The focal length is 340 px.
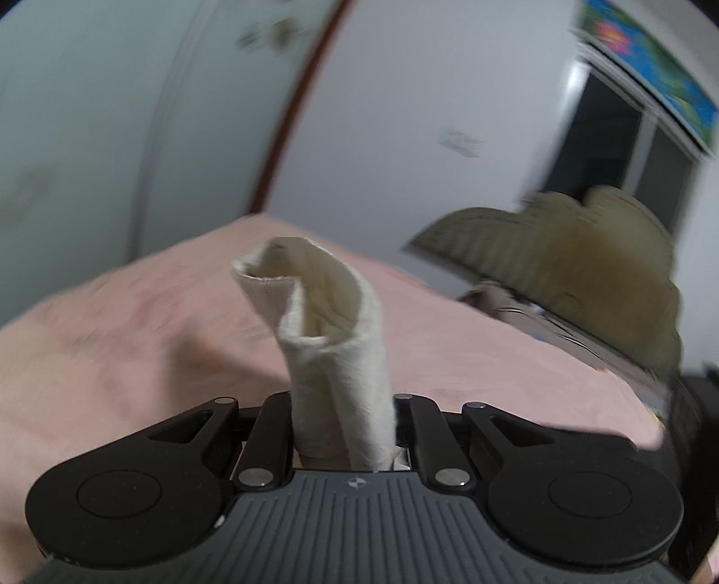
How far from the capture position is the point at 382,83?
1.42 metres

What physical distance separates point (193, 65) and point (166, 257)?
68.3 cm

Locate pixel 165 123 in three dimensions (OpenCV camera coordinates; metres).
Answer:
(-0.549, -0.493, 0.738)

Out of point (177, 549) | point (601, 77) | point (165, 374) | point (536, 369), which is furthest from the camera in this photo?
point (601, 77)

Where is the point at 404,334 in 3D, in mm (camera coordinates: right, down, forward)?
(81, 65, 584)

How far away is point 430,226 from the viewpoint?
1558mm

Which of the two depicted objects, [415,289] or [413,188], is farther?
[413,188]

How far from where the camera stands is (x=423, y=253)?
1.64m

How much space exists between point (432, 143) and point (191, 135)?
1.09 meters

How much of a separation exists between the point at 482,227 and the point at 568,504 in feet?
5.26

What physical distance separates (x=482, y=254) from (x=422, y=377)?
3.970ft

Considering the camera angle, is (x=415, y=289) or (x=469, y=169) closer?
(x=415, y=289)

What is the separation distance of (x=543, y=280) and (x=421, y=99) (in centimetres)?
109.3

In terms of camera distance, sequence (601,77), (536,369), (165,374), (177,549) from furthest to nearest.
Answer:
1. (601,77)
2. (536,369)
3. (165,374)
4. (177,549)

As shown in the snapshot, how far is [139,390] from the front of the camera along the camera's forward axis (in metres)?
0.24

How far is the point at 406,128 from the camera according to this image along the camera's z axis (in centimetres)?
147.1

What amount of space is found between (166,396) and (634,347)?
2.24m

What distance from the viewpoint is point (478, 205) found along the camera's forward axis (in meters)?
1.52

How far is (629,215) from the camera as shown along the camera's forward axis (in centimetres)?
131.4

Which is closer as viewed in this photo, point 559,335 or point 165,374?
point 165,374

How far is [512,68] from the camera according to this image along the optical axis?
1.26 meters

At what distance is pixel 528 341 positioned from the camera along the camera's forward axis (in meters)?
0.84

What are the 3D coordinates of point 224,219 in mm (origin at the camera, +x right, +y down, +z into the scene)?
(-611, -353, 1410)
